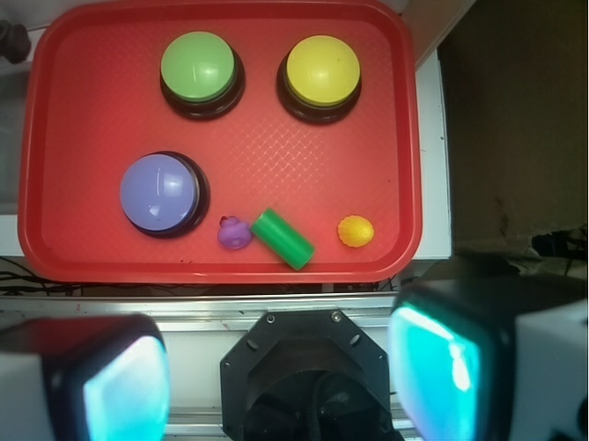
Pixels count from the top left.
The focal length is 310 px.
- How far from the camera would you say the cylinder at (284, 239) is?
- About 28.1 cm.
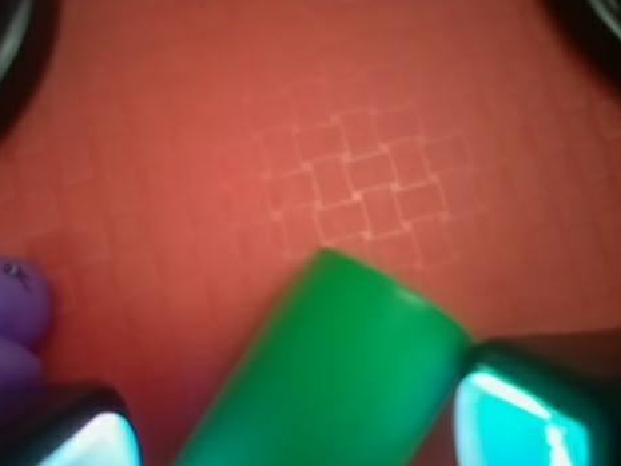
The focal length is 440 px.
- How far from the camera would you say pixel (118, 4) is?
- About 9.4 cm.
